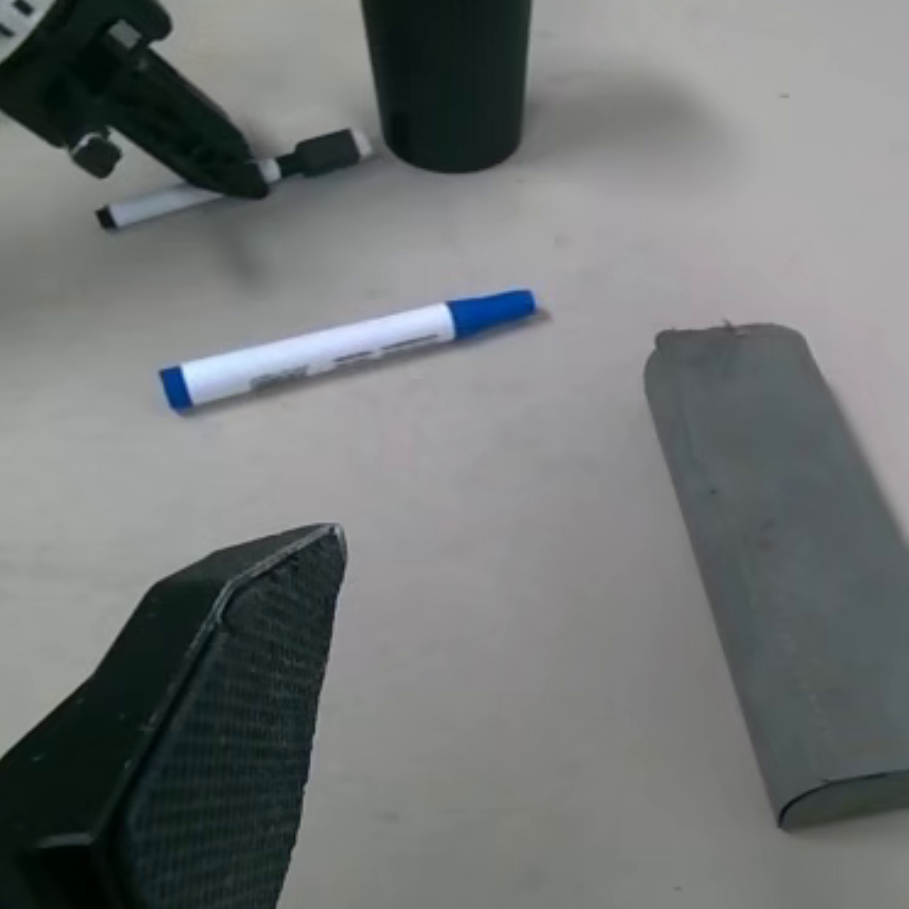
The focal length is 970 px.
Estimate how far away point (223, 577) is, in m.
0.08
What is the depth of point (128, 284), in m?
0.35
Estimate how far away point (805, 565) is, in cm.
26.0
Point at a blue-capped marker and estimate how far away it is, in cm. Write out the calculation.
Pixel: (238, 372)
Opposite edges: (166, 391), (533, 299)
Apparent span = sqrt((533 - 166)^2 + (391 - 299)^2) = 378 px
Actual span ≈ 12.6 cm
Distance = focal length * actual span / apparent span = 970 * 12.6 / 378 = 32.3 cm
